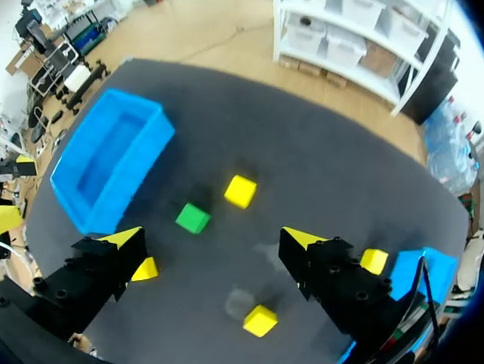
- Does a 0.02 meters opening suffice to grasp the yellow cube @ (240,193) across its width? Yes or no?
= No
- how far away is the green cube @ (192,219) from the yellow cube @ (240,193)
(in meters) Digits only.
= 0.069
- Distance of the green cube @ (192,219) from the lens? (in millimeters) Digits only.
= 228
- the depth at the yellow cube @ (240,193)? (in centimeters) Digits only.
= 22.9
